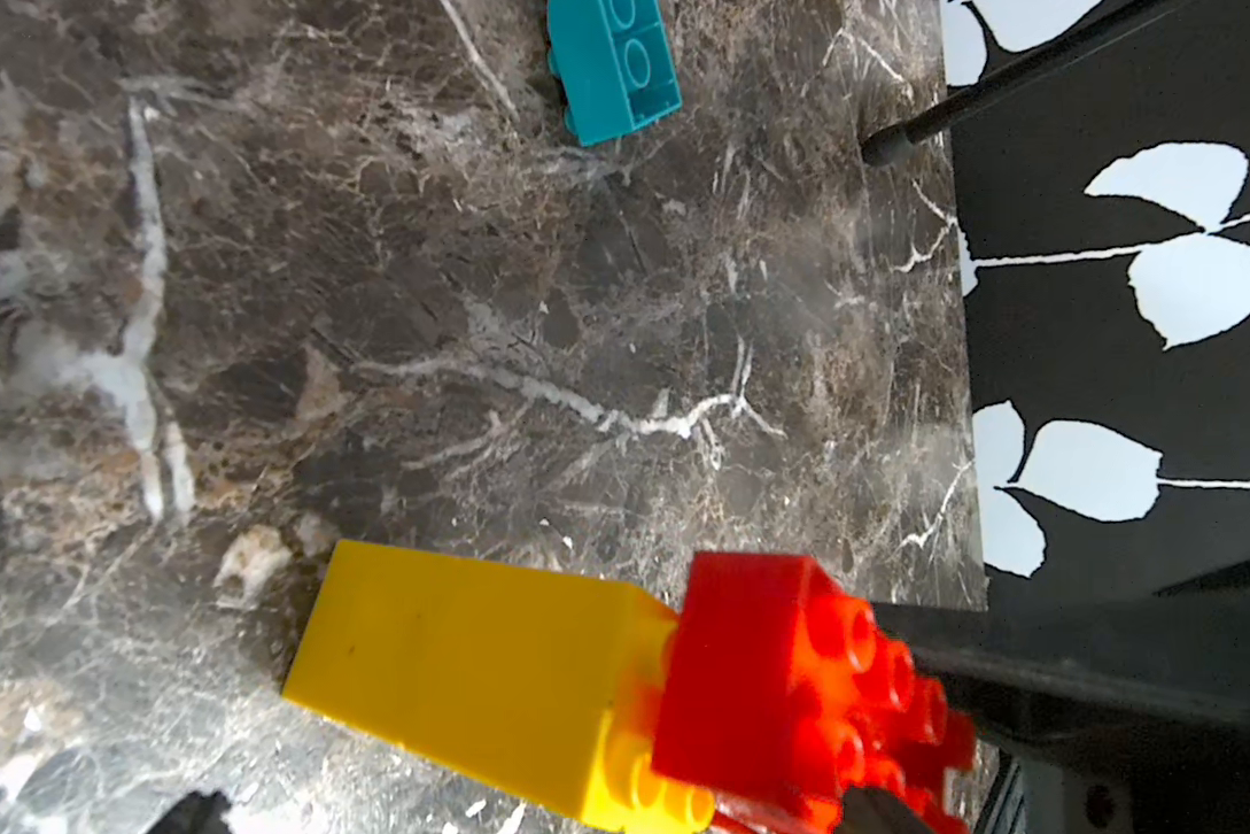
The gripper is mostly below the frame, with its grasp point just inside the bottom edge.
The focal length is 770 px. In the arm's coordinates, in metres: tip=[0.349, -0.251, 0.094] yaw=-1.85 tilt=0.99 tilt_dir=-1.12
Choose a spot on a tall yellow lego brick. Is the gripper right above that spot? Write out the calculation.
Tall yellow lego brick: pixel (491, 665)
Spot straight below the gripper: (216, 708)
Gap right in the picture: about 0.018 m
Gap up in the picture: about 0.011 m
Picture right, in the arm's axes = (cos(yaw), sin(yaw)) = (cos(-1.85), sin(-1.85)) = (-0.276, -0.961)
Picture up, in the arm's axes = (-sin(yaw), cos(yaw)) = (0.961, -0.276)
Move = gap right * picture right + gap up * picture up = 0.018 * (-0.276, -0.961) + 0.011 * (0.961, -0.276) = (0.006, -0.020) m
Goal = tip + move = (0.349, -0.251) + (0.006, -0.020) = (0.355, -0.271) m
Length of the move = sqrt(0.006^2 + (-0.020)^2) = 0.021 m
Lined up (within 0.02 m)? 0.021 >= 0.02, so no
